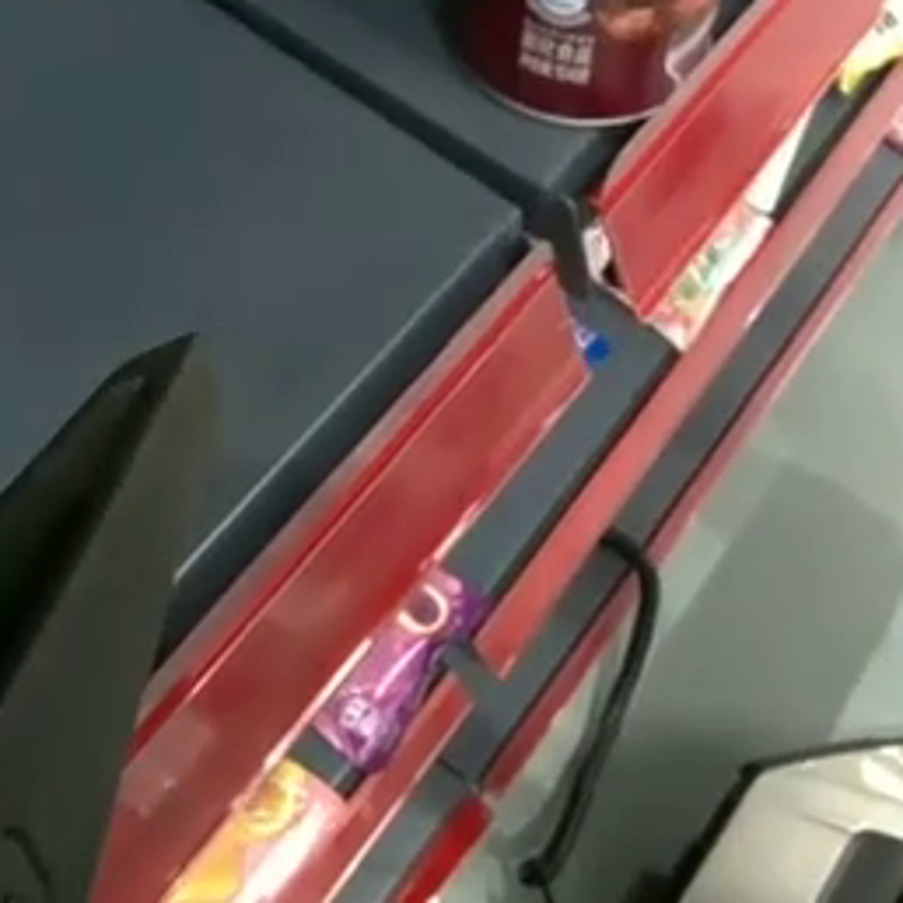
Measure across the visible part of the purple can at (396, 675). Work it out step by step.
Physical span ≈ 10.6 cm
Endpoints: (341, 750), (462, 587)
Span in the image = √((462 − 341)² + (750 − 587)²) = 203 px
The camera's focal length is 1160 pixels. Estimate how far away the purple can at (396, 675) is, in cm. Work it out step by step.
Distance from the camera = focal length × physical span ÷ span in the image = 1160 × 10.6 ÷ 203 = 60.6 cm
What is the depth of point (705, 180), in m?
0.30
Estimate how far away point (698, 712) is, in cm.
114.8
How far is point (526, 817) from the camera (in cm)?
105.4
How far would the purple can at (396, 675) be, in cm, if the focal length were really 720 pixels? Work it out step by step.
Distance from the camera = focal length × physical span ÷ span in the image = 720 × 10.6 ÷ 203 = 37.6 cm
